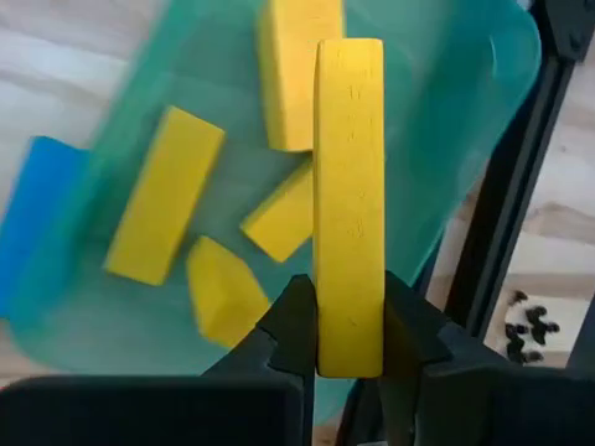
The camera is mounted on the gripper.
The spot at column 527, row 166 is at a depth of 22.9 cm.
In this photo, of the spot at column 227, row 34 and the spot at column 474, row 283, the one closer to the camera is the spot at column 227, row 34.
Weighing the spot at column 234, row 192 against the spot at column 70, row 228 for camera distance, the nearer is the spot at column 70, row 228.
